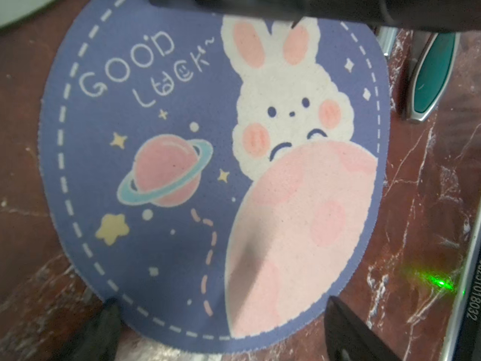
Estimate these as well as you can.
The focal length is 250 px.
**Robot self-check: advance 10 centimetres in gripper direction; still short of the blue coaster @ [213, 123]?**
no

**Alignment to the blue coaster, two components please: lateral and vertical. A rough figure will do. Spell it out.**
zero centimetres left, then five centimetres up

